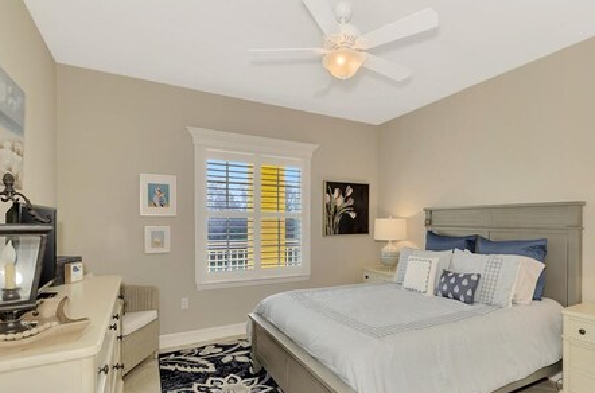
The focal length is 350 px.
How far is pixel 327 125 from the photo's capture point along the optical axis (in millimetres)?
4666

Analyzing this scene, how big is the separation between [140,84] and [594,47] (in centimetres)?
404

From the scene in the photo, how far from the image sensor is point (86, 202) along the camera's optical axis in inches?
139

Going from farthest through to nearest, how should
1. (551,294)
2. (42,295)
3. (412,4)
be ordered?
(551,294), (412,4), (42,295)

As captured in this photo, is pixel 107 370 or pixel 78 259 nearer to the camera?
pixel 107 370

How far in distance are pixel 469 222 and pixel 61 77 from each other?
164 inches

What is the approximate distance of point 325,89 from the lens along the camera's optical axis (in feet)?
12.5

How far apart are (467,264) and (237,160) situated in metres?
2.69

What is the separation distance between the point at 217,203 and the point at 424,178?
2482mm

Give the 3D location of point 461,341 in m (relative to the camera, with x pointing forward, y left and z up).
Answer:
(1.92, -0.98, -0.86)

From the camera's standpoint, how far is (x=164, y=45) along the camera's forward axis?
3029mm

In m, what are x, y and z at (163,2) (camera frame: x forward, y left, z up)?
(2.44, 0.84, 1.25)

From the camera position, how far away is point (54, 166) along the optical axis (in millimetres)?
3351

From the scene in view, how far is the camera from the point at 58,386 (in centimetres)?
110

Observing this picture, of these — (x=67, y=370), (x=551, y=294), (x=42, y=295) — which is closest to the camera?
(x=67, y=370)

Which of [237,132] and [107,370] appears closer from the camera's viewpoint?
[107,370]

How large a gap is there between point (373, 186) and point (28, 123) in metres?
3.77

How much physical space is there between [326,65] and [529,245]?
2231 mm

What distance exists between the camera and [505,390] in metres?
2.09

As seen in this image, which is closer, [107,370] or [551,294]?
[107,370]

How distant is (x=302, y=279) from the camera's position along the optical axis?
173 inches

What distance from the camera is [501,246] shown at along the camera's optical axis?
9.59 feet

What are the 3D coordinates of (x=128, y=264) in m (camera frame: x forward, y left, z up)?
(3.61, 1.65, -0.69)
